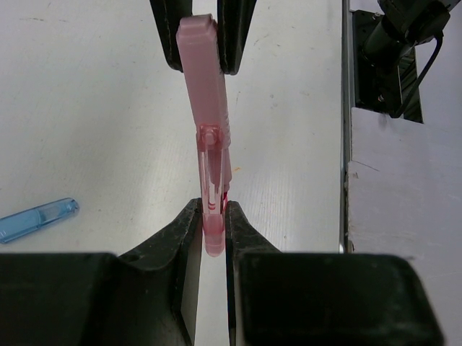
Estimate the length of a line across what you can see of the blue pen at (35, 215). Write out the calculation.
Physical size ≈ 2.4 cm
Endpoints: (33, 208), (41, 228)
Size in pixels = √((41 - 33)² + (228 - 208)²) = 22 px
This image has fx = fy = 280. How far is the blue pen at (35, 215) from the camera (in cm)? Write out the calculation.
Depth = focal length · physical size / size in pixels = 280 · 2.4 / 22 = 30.5 cm
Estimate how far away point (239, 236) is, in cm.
9.5
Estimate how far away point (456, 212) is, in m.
0.39
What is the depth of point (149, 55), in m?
0.42
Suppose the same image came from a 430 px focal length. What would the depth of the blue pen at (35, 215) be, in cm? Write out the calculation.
Depth = focal length · physical size / size in pixels = 430 · 2.4 / 22 = 46.9 cm
